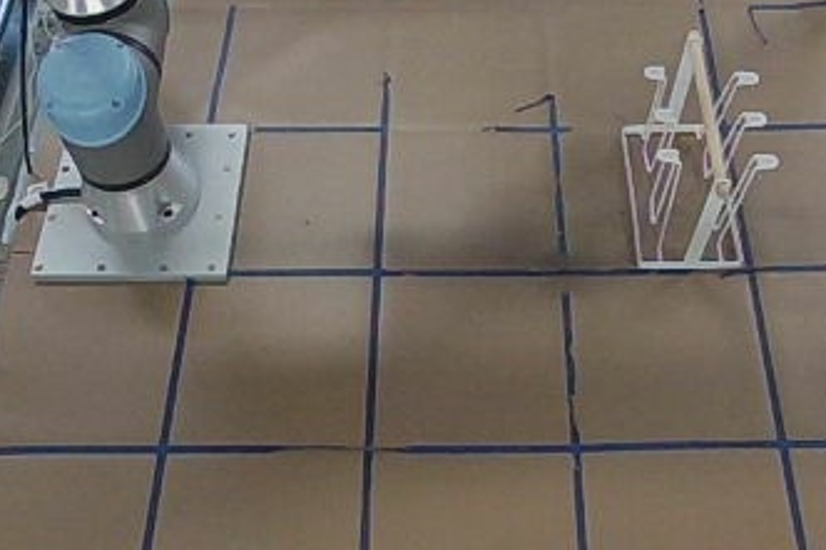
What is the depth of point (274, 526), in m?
1.02
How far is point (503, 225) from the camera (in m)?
1.22
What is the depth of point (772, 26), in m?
1.39
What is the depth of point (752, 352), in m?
1.12
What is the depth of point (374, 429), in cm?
107.6
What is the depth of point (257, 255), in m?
1.19
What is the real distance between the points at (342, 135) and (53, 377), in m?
0.50
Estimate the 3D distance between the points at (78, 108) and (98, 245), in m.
0.22
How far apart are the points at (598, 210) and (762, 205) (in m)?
0.22
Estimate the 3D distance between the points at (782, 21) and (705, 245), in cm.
45.9
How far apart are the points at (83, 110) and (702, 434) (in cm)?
79.0
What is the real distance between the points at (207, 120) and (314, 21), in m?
0.24
